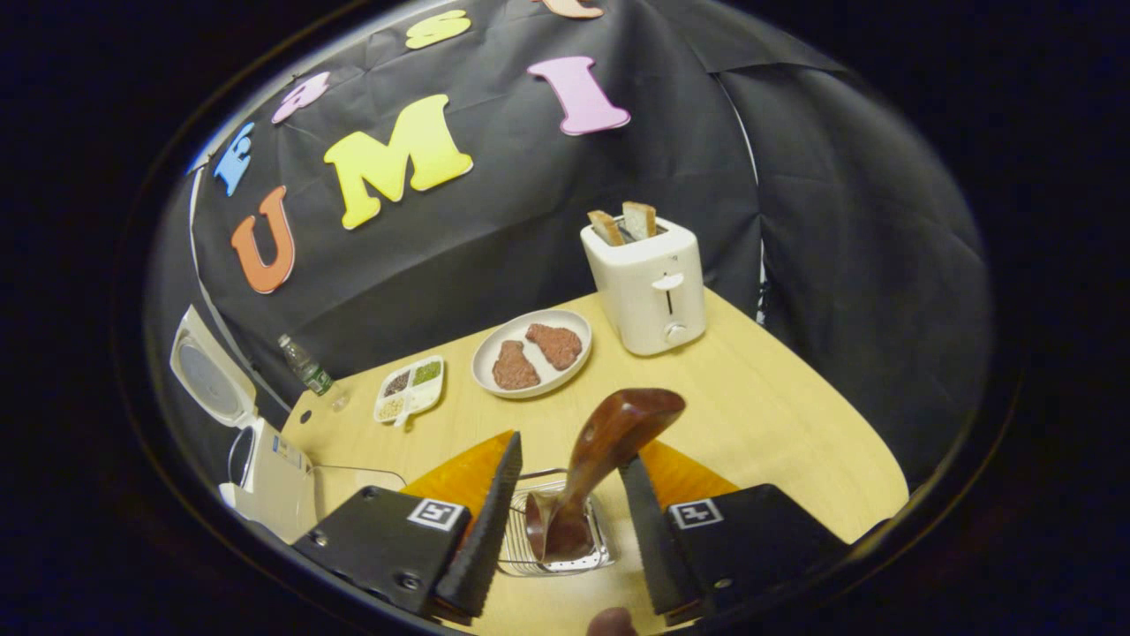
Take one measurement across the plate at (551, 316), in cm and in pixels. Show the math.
Real size ~ 20.8 cm
Opposite edges: (474, 377), (591, 331)
Size in the image = sqrt((591 - 474)**2 + (377 - 331)**2) = 126 px
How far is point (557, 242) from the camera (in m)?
0.641
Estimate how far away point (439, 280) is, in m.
0.617
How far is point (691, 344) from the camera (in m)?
0.377
